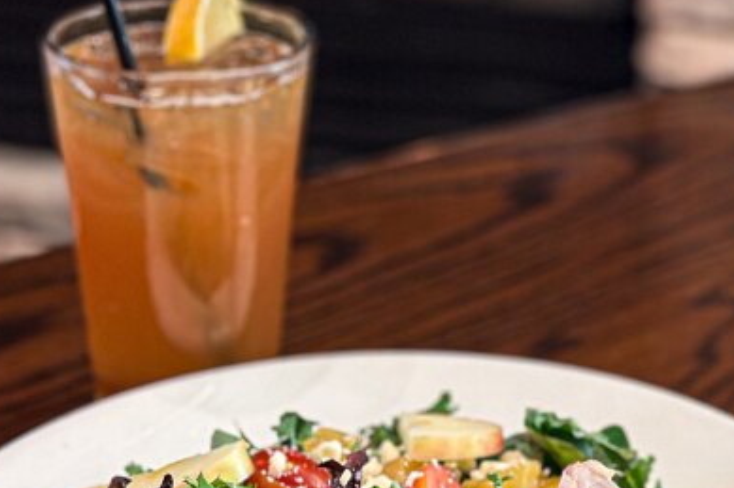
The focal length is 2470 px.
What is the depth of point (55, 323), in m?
0.907
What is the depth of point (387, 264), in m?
0.970
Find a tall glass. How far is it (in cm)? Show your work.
Pixel: (180, 187)
Edge pixels: (165, 2), (180, 372)
Span in the image = √((180 − 165)² + (372 − 2)²) = 370 px
Actual span ≈ 12.6 cm
Depth = focal length × actual span / span in the image = 2470 × 12.6 / 370 = 84.1 cm
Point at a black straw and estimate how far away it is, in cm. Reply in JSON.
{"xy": [112, 12], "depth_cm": 81.5}
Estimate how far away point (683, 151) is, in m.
1.098
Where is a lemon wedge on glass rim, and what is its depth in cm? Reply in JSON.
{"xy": [202, 14], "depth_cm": 84.3}
